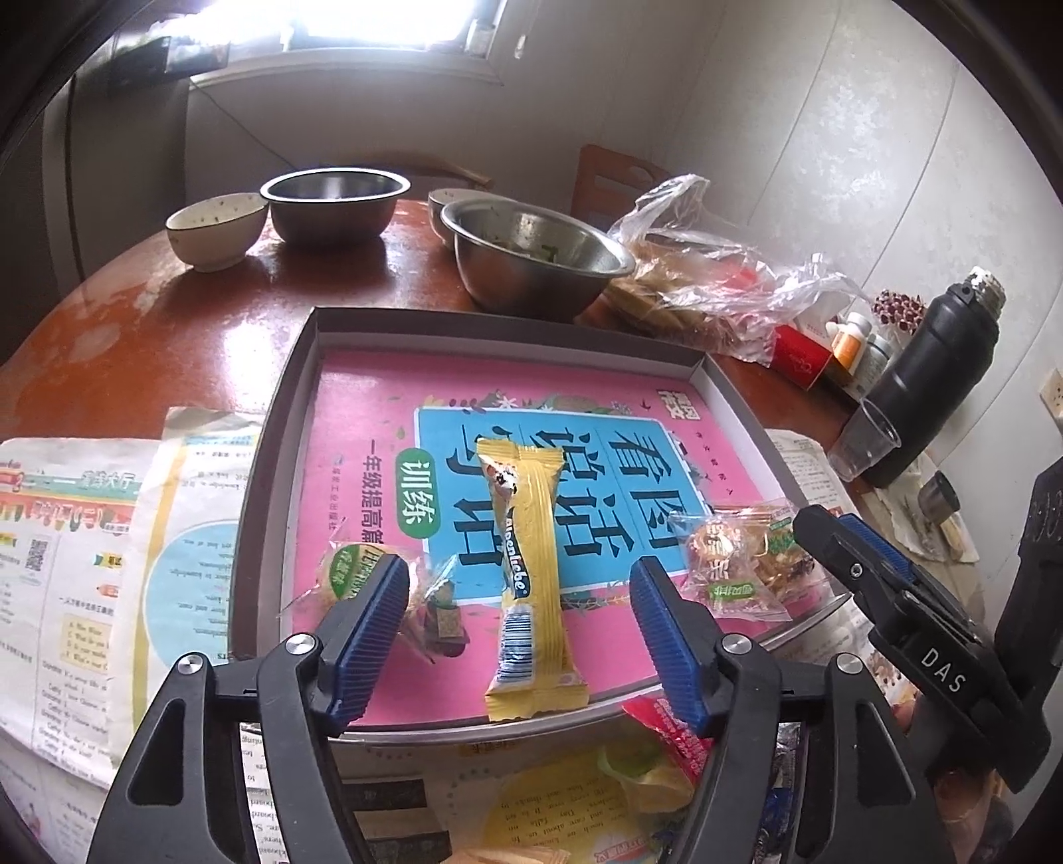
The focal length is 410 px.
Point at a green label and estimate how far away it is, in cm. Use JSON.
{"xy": [415, 466], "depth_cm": 19.9}
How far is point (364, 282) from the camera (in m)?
0.325
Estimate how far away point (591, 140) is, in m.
1.020
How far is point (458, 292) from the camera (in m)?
0.350
